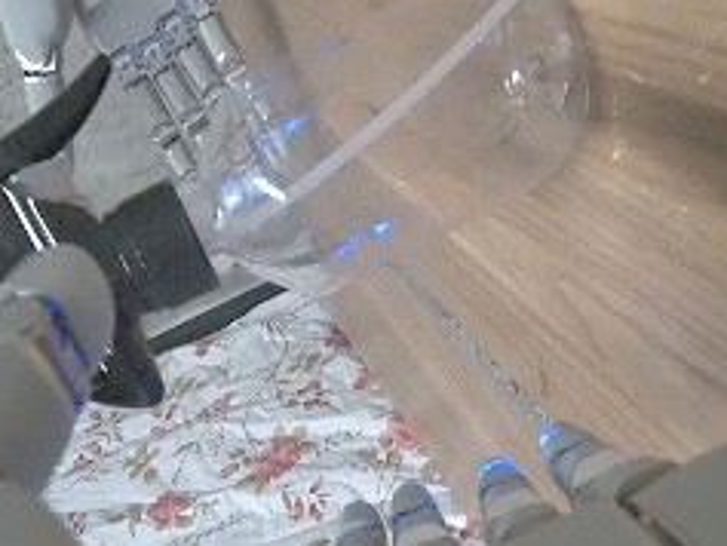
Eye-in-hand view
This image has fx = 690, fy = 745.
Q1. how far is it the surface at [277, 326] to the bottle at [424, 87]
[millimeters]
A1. About 782 millimeters apart.

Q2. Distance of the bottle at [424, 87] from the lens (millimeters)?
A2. It's about 208 millimeters away.

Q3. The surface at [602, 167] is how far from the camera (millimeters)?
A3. Maybe 224 millimeters.

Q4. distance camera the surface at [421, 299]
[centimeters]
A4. The depth is 48.0 centimeters.

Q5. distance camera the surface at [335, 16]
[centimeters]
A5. Approximately 41.3 centimeters.

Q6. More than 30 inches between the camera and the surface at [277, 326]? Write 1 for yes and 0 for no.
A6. 1

